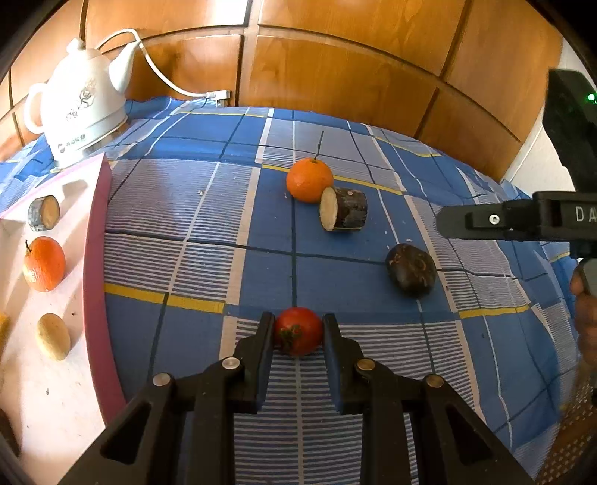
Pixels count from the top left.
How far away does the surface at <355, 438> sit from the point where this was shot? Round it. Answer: approximately 9cm
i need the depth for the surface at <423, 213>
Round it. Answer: approximately 23cm
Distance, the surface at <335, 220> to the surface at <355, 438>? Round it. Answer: approximately 14cm
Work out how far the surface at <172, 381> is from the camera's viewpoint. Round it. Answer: approximately 6cm
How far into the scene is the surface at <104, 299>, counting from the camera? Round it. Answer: approximately 10cm
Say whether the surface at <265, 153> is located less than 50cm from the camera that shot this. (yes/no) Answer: yes
